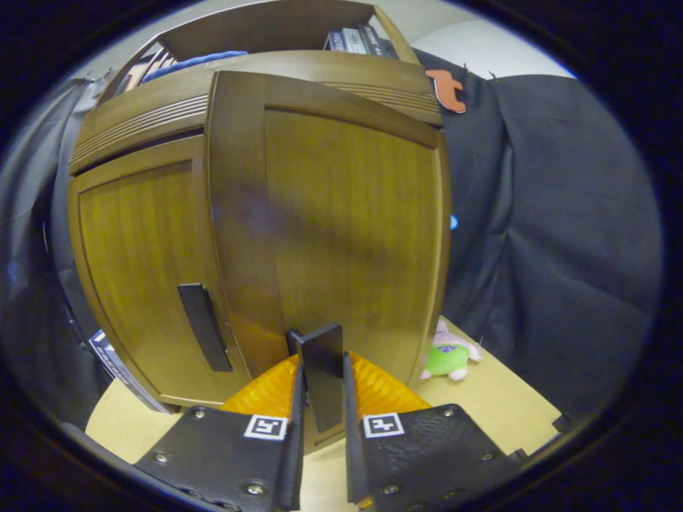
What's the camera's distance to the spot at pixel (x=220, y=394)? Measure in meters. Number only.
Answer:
0.282
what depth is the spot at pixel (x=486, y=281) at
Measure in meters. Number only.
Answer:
0.852
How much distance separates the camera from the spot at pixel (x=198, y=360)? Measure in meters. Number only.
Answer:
0.255
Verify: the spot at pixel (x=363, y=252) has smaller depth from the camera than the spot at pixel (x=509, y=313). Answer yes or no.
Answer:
Yes
